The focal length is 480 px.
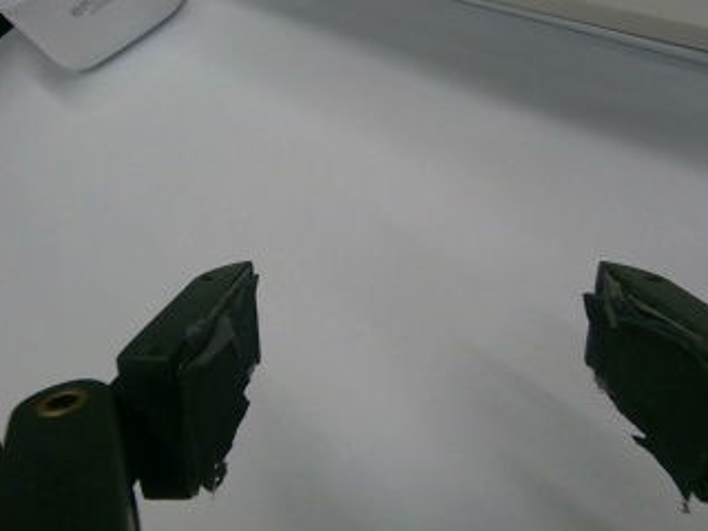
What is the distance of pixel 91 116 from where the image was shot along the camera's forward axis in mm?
317

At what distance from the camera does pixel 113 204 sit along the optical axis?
268mm

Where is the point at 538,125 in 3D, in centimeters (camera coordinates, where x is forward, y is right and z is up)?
(19.6, 7.7, 5.9)

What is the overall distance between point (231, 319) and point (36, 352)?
20.3 centimetres

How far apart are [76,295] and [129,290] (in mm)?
33

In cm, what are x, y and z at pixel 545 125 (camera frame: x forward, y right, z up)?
(19.4, 7.9, 5.8)

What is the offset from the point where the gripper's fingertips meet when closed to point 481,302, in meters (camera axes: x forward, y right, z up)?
(0.059, 0.030, -0.007)

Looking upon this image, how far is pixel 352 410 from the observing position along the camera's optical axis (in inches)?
6.67

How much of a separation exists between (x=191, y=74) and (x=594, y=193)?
0.245 metres

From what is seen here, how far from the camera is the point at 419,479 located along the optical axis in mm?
151

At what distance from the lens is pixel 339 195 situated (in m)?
0.216

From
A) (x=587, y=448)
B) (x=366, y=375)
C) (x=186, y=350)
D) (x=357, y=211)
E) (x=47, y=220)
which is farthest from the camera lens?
(x=47, y=220)

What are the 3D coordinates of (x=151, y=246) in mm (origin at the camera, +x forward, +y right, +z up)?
(243, -99, 9)

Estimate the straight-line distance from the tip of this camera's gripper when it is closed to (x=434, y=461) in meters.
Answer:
0.070

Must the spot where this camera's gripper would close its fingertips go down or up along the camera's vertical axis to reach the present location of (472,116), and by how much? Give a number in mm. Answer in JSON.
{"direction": "up", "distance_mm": 73}

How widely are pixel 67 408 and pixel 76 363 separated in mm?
182

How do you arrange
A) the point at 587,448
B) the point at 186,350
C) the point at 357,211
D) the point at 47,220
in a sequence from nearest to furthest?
1. the point at 186,350
2. the point at 587,448
3. the point at 357,211
4. the point at 47,220

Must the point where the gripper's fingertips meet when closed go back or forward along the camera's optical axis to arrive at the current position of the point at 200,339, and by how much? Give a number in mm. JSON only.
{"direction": "back", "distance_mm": 37}

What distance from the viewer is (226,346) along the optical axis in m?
0.080

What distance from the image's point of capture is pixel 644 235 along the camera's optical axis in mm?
160

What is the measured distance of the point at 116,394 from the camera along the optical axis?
7.0 cm

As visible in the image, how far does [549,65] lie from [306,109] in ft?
0.391

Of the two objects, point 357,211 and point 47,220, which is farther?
point 47,220

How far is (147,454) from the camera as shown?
0.233 feet

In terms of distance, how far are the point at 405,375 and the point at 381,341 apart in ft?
0.052

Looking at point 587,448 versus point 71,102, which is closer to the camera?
point 587,448

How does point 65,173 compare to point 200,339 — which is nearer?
point 200,339
